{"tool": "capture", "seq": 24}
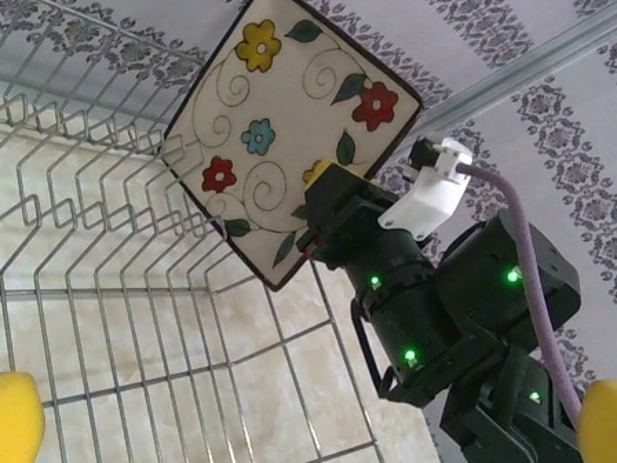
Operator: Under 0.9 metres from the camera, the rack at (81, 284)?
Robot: Yes.
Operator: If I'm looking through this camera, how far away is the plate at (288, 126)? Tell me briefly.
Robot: About 0.489 metres from the camera.
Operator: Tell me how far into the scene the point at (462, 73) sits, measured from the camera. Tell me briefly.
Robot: About 0.808 metres.
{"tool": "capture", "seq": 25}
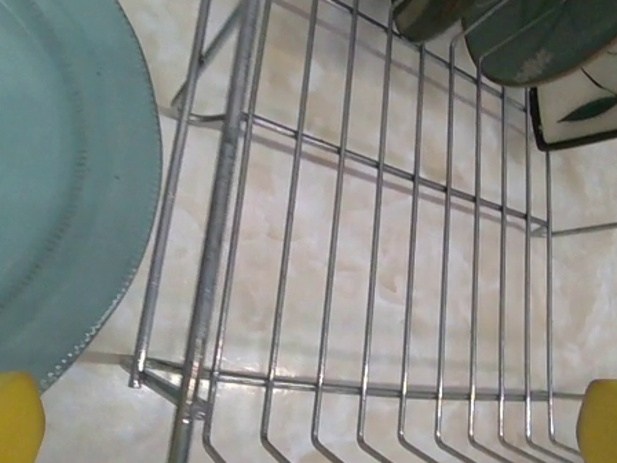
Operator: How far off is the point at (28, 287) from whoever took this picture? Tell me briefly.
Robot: 0.190 metres from the camera.
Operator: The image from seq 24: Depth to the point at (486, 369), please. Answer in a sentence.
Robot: It's roughly 0.340 metres from the lens.
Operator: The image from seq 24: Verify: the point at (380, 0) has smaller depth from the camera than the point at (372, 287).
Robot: No.
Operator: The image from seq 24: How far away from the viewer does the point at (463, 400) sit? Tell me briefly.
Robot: Somewhere near 0.341 metres.
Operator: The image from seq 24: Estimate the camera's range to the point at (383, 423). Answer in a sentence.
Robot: It's roughly 0.736 metres from the lens.
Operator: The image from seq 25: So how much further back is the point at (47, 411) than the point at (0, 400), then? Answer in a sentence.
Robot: The point at (47, 411) sits 0.117 metres further back.
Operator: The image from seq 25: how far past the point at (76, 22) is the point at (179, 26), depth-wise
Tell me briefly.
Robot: 0.045 metres farther.
